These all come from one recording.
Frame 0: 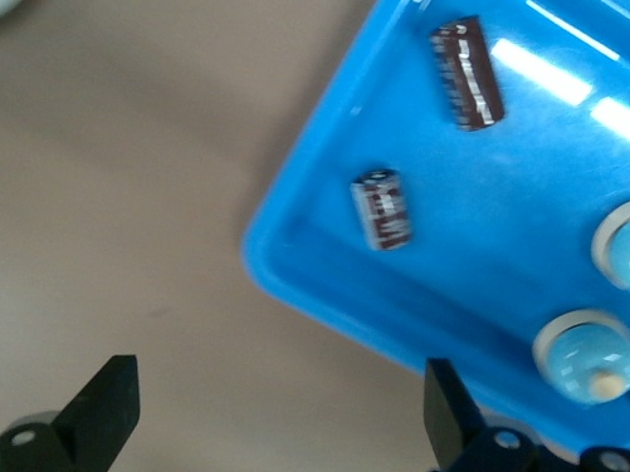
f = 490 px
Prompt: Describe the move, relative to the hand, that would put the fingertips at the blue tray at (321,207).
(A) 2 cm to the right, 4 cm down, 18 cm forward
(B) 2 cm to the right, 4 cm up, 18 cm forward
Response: B

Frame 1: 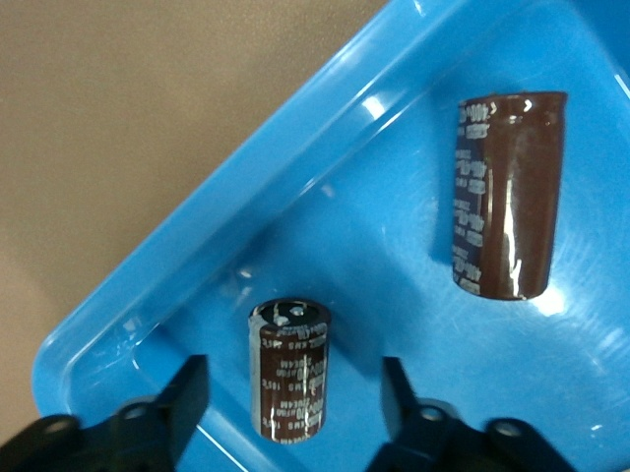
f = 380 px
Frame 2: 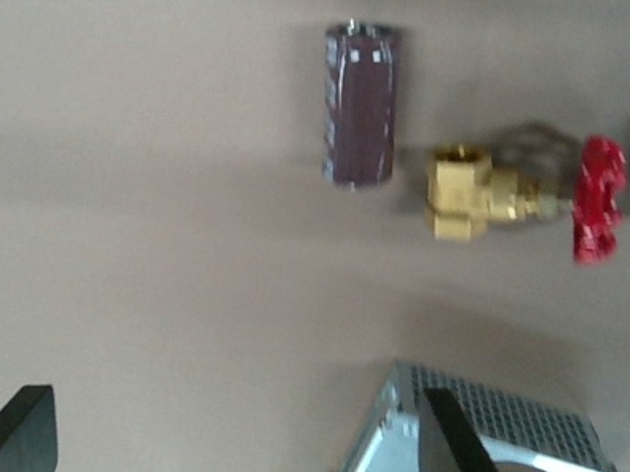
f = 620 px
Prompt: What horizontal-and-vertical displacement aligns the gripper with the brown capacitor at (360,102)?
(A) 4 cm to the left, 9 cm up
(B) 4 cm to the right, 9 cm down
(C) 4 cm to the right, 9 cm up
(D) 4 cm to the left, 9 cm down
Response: C

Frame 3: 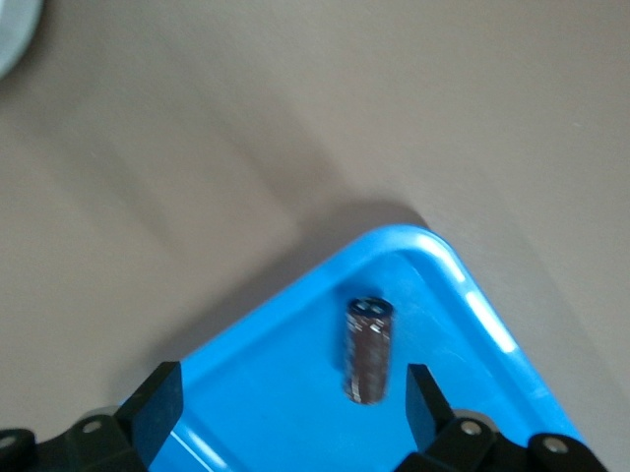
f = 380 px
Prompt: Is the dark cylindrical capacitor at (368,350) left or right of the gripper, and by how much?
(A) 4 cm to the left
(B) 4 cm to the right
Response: B

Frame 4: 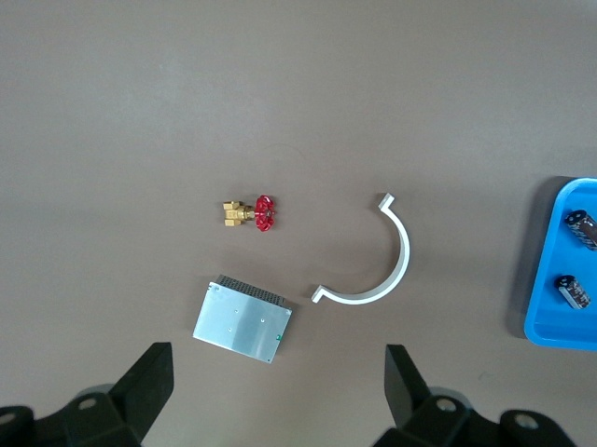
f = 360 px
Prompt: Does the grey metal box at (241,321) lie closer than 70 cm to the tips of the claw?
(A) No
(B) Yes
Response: B

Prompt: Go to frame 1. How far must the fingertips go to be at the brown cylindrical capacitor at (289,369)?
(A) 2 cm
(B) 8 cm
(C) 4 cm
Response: C

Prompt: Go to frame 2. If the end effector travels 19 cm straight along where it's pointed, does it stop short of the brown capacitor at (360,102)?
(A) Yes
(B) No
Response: B

